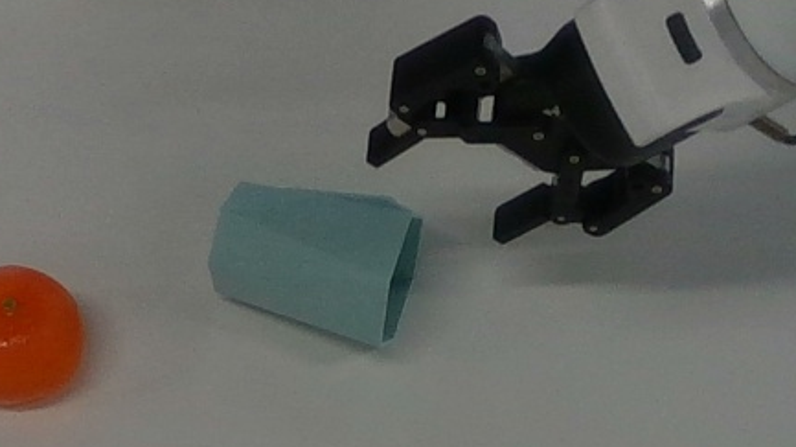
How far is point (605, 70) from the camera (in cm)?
68.0
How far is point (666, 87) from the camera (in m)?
0.674
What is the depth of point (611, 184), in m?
0.862
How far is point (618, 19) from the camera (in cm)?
67.1
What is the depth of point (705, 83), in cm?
68.4
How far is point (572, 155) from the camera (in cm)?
80.0
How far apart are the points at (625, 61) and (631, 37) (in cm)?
1.0
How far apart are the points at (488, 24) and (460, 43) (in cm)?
1.5
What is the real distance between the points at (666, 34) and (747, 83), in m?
0.043
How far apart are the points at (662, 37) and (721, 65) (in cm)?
3.0
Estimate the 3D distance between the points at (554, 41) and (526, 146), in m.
0.061
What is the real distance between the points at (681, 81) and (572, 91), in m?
0.083
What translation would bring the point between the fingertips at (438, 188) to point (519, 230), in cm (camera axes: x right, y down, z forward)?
4.4, 2.2, 0.6
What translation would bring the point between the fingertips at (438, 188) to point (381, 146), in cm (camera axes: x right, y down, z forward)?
-3.2, -1.5, -3.7
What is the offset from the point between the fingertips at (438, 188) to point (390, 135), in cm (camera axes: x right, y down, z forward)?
-2.7, -1.9, -4.5
